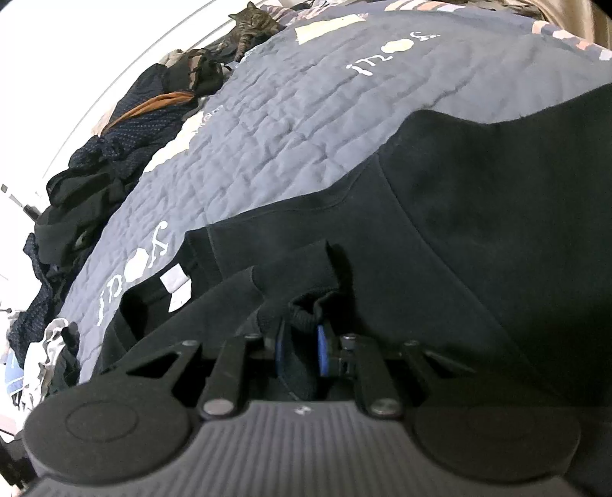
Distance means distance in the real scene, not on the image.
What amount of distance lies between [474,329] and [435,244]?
4.9cm

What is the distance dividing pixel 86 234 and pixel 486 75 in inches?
32.59

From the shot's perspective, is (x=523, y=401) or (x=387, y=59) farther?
(x=387, y=59)

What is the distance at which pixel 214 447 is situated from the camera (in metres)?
0.044

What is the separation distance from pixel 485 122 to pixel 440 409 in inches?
9.98

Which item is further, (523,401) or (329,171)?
(329,171)

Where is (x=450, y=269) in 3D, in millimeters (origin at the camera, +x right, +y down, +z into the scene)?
(75, 6, 130)

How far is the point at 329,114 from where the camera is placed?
312mm

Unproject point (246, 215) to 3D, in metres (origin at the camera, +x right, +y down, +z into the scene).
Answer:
(-0.049, -0.037, 0.247)

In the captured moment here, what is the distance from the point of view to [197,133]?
0.559 m

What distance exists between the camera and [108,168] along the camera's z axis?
61.1cm

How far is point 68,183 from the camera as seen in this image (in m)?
0.550

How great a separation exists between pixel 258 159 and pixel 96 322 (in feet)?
1.208

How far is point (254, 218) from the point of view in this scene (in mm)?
238

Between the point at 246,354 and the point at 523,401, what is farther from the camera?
the point at 246,354

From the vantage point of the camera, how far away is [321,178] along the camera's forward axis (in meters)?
0.262

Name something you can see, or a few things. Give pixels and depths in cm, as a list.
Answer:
- black sweatshirt (477, 213): 12.8 cm

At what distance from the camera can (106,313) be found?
0.368 metres
